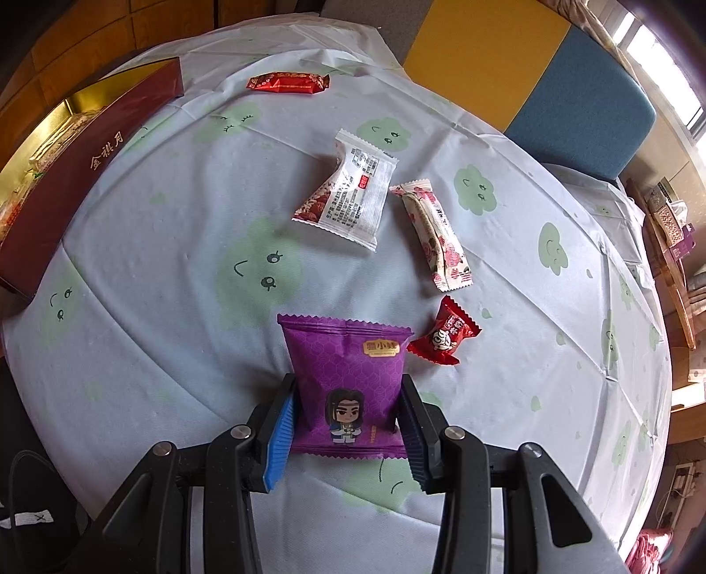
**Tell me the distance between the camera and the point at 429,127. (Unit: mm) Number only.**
218

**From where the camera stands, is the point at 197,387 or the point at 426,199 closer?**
point at 197,387

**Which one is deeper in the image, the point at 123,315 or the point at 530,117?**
point at 530,117

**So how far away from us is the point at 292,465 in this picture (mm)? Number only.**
107

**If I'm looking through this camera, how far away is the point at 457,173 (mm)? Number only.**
201

